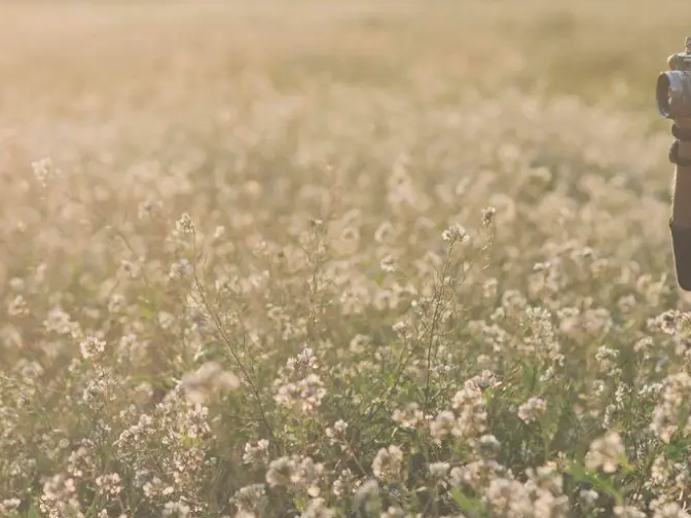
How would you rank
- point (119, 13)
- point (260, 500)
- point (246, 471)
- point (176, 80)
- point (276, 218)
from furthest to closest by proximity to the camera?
1. point (119, 13)
2. point (176, 80)
3. point (276, 218)
4. point (246, 471)
5. point (260, 500)

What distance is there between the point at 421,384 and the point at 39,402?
1.32 m

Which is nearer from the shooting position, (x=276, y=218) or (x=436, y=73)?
(x=276, y=218)

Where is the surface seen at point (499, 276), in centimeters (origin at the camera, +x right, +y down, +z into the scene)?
(71, 8, 696)

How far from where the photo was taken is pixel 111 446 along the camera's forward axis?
4686mm

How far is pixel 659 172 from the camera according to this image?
10.4 meters

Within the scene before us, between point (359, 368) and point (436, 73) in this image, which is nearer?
point (359, 368)

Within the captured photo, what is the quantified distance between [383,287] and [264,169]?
4018mm

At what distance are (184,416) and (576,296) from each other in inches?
97.4

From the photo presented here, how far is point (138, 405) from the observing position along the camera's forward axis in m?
5.28

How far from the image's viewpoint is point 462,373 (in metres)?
5.09

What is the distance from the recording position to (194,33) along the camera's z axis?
25.1 m

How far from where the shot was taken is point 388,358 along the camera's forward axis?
17.2ft

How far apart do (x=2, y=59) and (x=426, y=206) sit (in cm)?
1368

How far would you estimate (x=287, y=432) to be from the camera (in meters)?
4.66

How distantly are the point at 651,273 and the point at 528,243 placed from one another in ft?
2.49

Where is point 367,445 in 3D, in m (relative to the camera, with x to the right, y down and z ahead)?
(0.07, 0.59, 4.83)

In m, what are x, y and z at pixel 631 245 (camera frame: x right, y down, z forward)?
(1.40, -0.07, 7.31)

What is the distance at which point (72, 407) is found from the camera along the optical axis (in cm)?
520

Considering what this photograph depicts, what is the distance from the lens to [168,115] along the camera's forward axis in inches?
548

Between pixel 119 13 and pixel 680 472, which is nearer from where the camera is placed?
pixel 680 472

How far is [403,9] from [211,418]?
28634mm

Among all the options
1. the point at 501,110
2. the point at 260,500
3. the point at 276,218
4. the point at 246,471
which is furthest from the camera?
the point at 501,110
